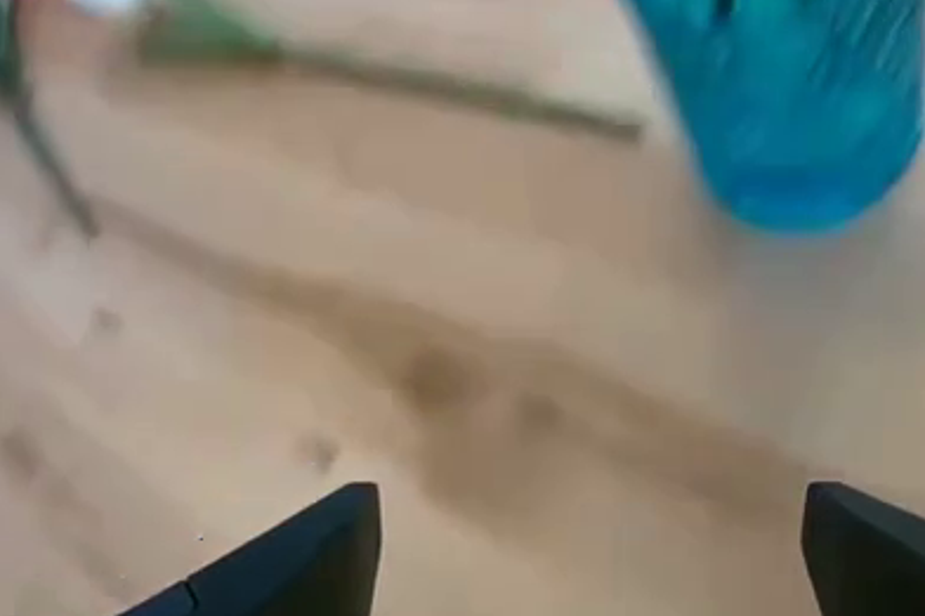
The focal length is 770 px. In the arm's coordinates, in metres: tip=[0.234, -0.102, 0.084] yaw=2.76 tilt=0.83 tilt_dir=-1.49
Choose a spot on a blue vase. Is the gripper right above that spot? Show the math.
Blue vase: pixel (786, 48)
Where the gripper would land: (750, 587)
Offset right in the picture ≈ 0.031 m
Offset up in the picture ≈ 0.100 m
Picture right, in the arm's axes = (cos(yaw), sin(yaw)) = (cos(2.76), sin(2.76)) = (-0.928, 0.372)
Picture up, in the arm's axes = (-sin(yaw), cos(yaw)) = (-0.372, -0.928)
Move = offset right * picture right + offset up * picture up = 0.031 * (-0.928, 0.372) + 0.100 * (-0.372, -0.928) = (-0.066, -0.081) m
New position = tip + move = (0.234, -0.102) + (-0.066, -0.081) = (0.168, -0.183) m
Distance to move = sqrt((-0.066)^2 + (-0.081)^2) = 0.104 m
Lined up (within 0.02 m)? 0.104 >= 0.02, so no
